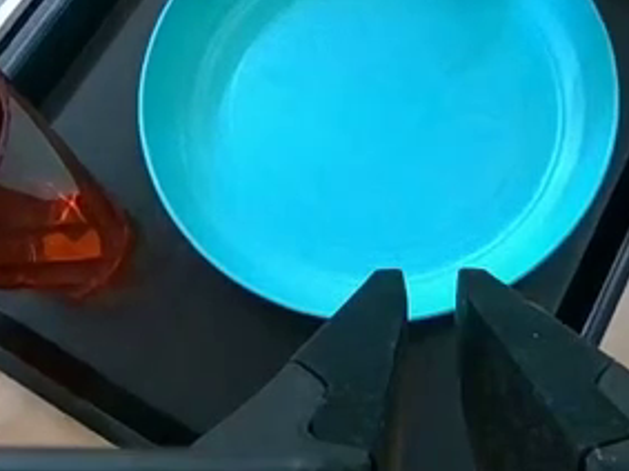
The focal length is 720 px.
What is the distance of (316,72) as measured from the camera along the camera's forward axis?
16.30 inches

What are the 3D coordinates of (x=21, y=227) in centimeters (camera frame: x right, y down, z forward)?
(-11.2, -0.4, 28.6)

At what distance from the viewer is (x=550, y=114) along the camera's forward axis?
386mm

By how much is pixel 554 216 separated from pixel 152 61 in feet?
0.752

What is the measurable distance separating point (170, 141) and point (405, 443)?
0.652 ft

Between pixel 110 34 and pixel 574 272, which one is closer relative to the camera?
pixel 574 272

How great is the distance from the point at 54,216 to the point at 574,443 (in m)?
0.276

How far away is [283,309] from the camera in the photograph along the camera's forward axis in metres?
0.385

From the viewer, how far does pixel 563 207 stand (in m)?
0.359

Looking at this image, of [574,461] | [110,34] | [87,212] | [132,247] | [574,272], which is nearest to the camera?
[574,461]

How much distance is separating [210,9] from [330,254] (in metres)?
0.159

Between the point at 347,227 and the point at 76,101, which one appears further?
the point at 76,101

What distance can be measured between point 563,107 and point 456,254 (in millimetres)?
101

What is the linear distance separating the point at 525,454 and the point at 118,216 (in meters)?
0.333

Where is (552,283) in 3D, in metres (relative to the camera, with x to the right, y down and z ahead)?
(0.125, 0.025, 0.371)

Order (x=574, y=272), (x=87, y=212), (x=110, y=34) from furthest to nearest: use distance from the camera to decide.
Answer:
(x=110, y=34), (x=574, y=272), (x=87, y=212)

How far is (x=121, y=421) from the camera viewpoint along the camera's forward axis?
1.204 feet

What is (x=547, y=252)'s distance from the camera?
34.7 centimetres

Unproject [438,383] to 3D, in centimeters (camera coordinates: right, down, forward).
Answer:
(6.4, 7.4, 36.7)

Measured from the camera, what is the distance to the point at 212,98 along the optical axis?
0.412 m

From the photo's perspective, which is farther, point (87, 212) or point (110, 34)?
point (110, 34)

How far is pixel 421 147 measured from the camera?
1.295 ft

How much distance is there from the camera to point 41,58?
424 millimetres
